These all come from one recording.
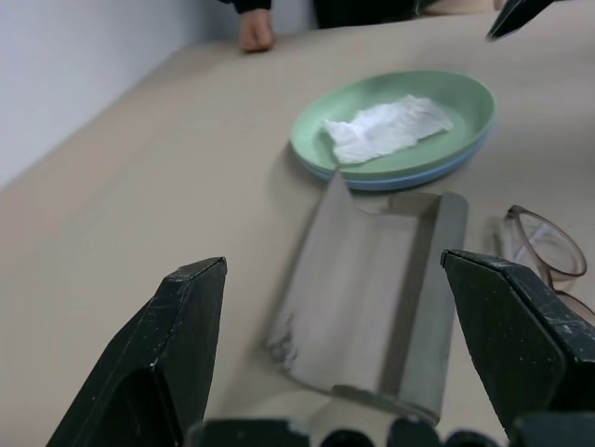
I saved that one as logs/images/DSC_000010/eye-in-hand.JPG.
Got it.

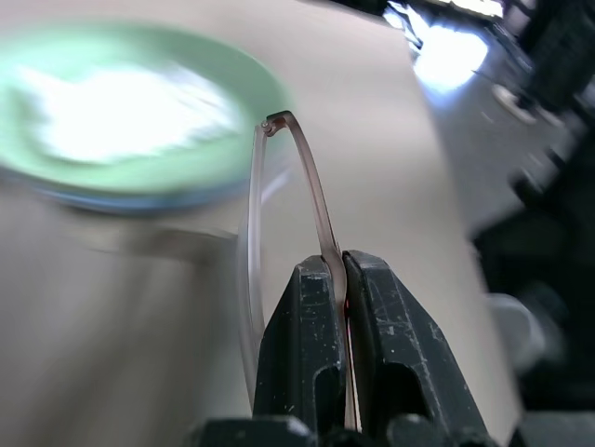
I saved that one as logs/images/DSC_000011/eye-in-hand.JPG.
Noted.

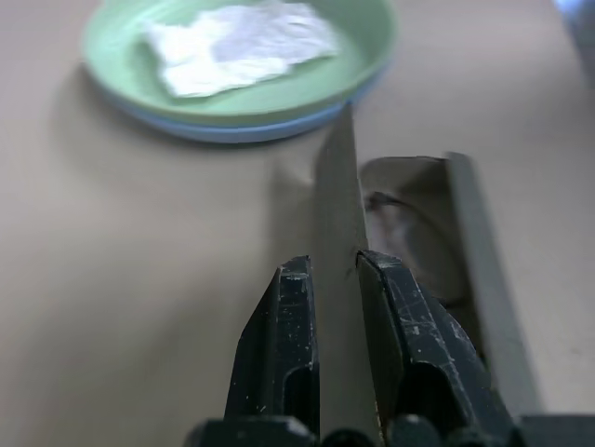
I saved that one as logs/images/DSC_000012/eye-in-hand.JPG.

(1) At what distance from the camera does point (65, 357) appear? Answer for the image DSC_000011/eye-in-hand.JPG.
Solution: It's 13.1cm away.
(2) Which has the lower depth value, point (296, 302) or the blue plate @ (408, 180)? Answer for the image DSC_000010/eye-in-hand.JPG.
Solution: Point (296, 302) is closest.
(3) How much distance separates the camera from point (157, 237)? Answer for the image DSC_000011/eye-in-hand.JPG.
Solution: About 17.3cm from the camera.
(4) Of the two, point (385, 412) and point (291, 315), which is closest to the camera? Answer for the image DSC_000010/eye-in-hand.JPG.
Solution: Point (385, 412) is in front.
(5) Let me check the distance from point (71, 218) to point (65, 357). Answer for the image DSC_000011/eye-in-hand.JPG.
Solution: I get 6.4cm.
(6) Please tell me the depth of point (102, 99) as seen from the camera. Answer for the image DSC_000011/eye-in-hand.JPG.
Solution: Roughly 21.2cm.
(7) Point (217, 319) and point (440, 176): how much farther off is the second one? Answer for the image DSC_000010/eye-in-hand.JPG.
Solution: 20.8cm, approximately.
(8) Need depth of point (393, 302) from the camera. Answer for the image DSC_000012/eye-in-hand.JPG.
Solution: Approximately 7.2cm.
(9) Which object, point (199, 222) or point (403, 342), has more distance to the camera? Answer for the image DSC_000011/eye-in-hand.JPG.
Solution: That's point (199, 222).
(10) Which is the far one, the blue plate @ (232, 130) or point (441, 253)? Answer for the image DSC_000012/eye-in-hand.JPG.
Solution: The blue plate @ (232, 130).
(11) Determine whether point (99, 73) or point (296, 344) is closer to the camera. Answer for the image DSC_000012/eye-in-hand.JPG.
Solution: Point (296, 344), it seems.
